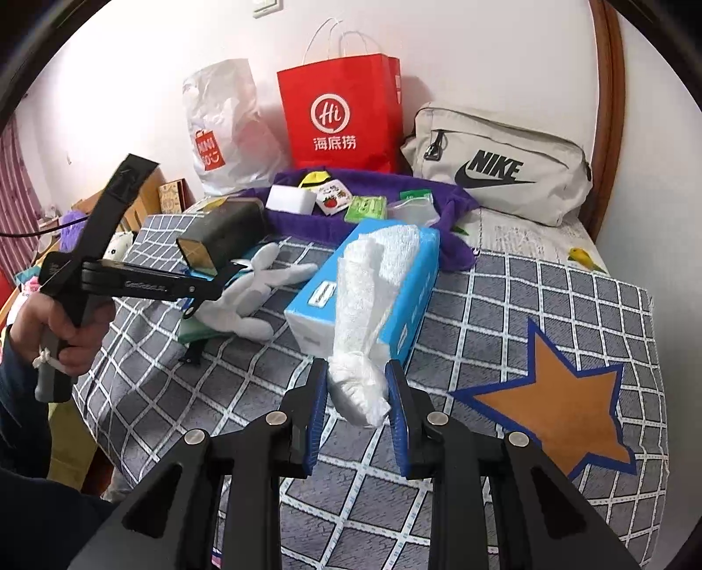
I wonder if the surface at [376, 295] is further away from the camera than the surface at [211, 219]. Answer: no
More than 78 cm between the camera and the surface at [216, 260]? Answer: no
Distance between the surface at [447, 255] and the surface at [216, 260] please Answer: ~28.9 cm
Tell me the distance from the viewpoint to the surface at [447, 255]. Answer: Roughly 29.8 cm.
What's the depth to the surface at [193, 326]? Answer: Roughly 23.8 cm.
